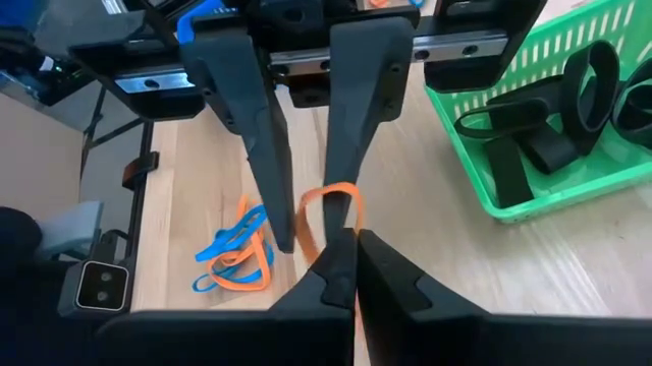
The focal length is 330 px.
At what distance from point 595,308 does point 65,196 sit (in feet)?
7.717

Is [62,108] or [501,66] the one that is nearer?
[501,66]

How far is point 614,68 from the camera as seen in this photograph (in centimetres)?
19.3

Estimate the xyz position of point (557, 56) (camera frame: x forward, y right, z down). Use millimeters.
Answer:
(223, 156, -88)

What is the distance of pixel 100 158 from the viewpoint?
2.007 m

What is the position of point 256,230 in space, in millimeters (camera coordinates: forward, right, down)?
(282, -62, 39)

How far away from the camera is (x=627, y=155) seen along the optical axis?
205 millimetres

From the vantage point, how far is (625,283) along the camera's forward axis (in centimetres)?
18.2

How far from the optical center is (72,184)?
1.943m

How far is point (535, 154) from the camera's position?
8.38 inches

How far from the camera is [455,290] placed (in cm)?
21.5

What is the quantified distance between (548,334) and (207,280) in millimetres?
302

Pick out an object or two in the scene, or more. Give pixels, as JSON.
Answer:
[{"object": "orange rubber band", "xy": [334, 188]}]

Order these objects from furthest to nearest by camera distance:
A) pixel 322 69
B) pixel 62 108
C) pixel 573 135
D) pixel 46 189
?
pixel 62 108 → pixel 46 189 → pixel 573 135 → pixel 322 69

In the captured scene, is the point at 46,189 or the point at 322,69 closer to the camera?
the point at 322,69

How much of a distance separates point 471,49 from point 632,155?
0.496 feet

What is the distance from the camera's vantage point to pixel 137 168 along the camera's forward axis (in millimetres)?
406

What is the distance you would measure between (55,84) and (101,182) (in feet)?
5.061
